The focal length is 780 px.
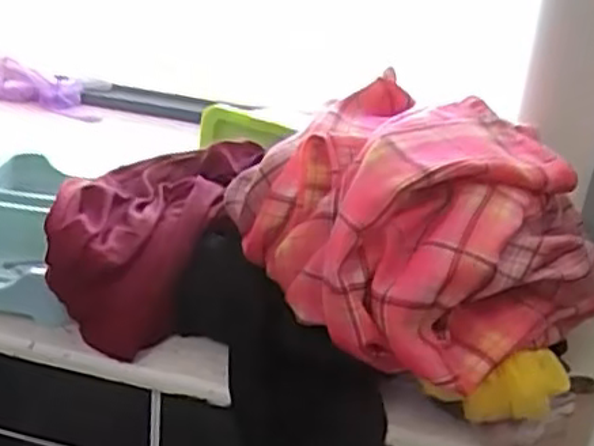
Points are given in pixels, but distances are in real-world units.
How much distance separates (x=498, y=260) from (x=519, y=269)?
2.6 centimetres

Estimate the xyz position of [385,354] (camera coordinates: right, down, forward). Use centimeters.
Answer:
(5.0, 7.5, 44.8)

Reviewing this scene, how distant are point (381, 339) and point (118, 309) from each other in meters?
0.194

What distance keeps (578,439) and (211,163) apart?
325 mm

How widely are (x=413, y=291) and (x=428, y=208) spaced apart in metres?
0.051

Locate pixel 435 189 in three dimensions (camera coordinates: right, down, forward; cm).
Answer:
(7.9, -1.9, 45.1)

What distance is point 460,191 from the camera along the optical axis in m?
0.456

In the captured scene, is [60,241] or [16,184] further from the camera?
[16,184]

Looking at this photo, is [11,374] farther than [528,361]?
Yes

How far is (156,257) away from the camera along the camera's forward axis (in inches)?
20.72

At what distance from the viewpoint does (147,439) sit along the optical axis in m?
0.548

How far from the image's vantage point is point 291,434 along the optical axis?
510 mm

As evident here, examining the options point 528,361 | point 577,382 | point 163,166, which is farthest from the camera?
point 163,166

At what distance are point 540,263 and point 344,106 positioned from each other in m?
0.175

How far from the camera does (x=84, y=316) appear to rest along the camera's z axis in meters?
0.542

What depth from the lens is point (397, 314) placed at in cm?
44.2

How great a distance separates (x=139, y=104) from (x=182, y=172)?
37.7 cm

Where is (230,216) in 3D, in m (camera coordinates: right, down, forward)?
(-0.045, -0.004, 0.531)

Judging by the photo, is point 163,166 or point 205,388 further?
point 163,166

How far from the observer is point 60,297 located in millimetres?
538

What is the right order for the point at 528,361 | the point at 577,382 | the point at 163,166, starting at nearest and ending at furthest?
the point at 528,361, the point at 577,382, the point at 163,166

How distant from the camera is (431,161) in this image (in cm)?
44.7

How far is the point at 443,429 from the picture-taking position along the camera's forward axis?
1.619ft
